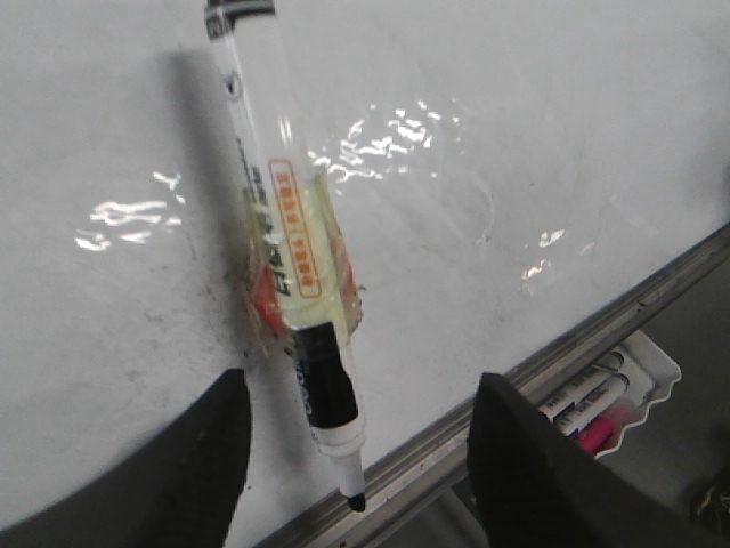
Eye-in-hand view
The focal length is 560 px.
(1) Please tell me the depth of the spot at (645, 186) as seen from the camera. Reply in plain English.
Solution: The spot at (645, 186) has a depth from the camera of 29.4 centimeters.
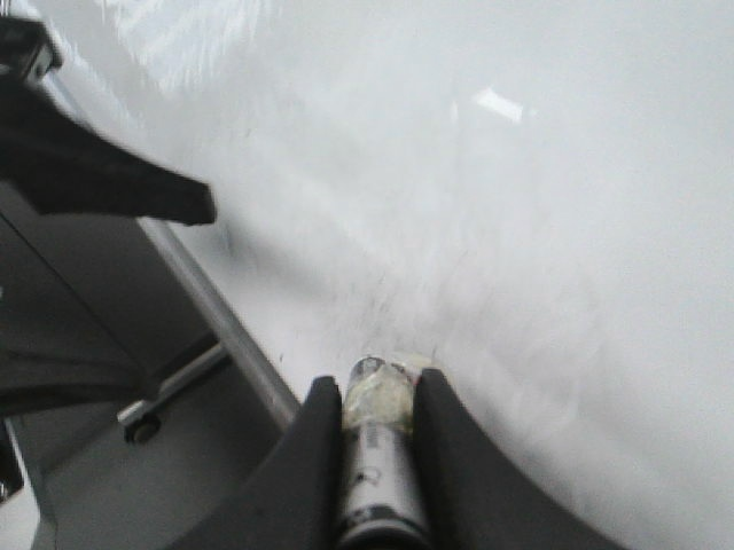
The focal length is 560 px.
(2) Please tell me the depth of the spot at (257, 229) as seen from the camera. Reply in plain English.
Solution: The spot at (257, 229) has a depth from the camera of 31.4 centimeters.
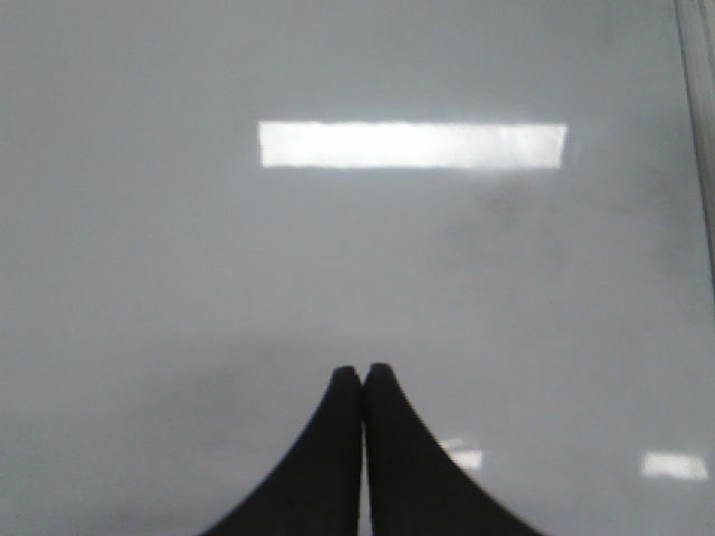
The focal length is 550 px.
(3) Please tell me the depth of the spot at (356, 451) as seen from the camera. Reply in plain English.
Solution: The spot at (356, 451) has a depth from the camera of 8.3 centimeters.
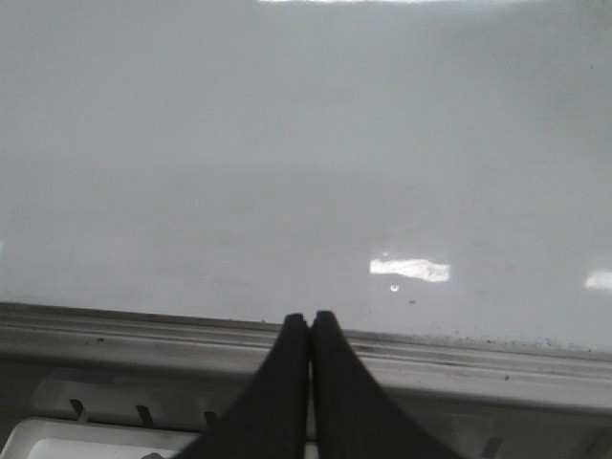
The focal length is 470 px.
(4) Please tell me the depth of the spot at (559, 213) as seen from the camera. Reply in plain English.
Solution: The spot at (559, 213) has a depth from the camera of 16.7 centimeters.
